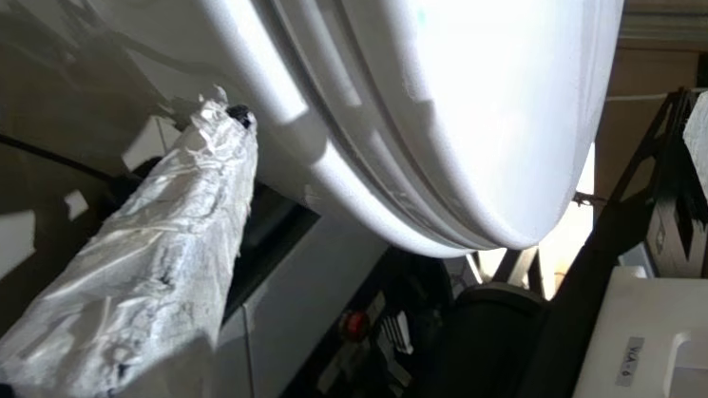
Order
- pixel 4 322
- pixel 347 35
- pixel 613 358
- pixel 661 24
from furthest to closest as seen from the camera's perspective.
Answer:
pixel 661 24, pixel 4 322, pixel 613 358, pixel 347 35

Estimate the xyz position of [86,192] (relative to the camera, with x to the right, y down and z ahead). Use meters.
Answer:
(-0.246, -0.007, 0.601)

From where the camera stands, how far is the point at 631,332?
405 mm

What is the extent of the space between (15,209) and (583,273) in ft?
1.54

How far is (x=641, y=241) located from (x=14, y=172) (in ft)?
1.71

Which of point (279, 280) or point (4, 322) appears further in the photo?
point (4, 322)

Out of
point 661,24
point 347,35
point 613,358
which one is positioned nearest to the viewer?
point 347,35

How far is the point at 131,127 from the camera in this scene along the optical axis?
637 mm

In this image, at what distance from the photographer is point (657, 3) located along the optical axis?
1309 mm

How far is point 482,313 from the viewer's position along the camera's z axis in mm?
512

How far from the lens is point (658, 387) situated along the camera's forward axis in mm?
366

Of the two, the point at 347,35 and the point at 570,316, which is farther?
the point at 570,316

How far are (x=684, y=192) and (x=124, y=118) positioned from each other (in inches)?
22.06

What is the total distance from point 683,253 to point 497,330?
0.22 meters

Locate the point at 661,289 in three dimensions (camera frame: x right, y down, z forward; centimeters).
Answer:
(22.0, 6.5, 42.8)

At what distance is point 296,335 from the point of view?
45.9 centimetres

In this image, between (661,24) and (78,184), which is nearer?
(78,184)

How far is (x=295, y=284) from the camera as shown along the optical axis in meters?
0.45

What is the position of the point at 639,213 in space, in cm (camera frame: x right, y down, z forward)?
(24.3, 1.3, 50.7)

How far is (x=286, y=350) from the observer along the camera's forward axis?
45.5 cm

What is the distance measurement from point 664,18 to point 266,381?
1.26 m

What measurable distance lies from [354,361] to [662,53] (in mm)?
1118

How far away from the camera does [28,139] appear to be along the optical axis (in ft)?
1.82
